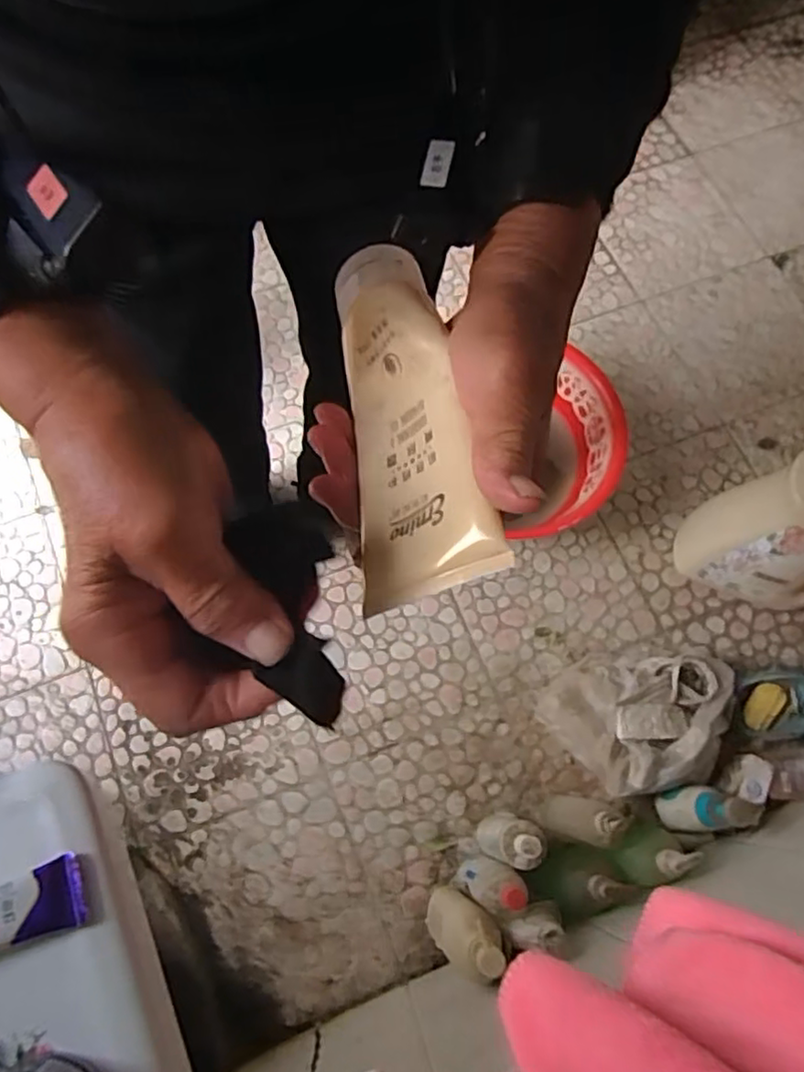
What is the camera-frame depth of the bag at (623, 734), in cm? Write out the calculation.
Edge pixels: (535, 710), (733, 710)
Physical span across the line of sight ≈ 29.6 cm
Span in pixels = 733 − 535 = 198 px
Focal length ≈ 640 px
Distance from the camera = focal length × physical span ÷ span in pixels = 640 × 29.6 ÷ 198 = 95.7 cm
